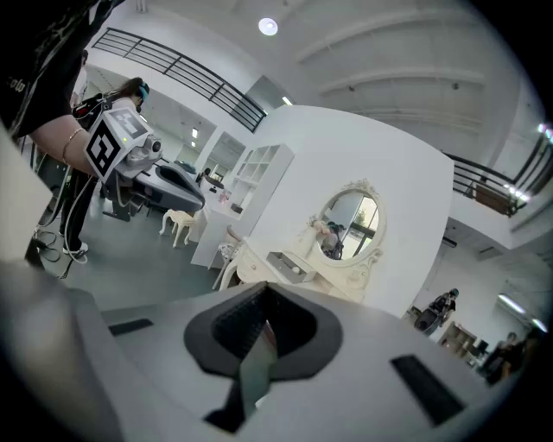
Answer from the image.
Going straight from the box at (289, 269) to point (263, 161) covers 1.50 meters.
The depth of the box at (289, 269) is 0.67 meters.
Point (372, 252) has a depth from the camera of 0.69 meters.
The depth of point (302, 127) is 1.77 meters.
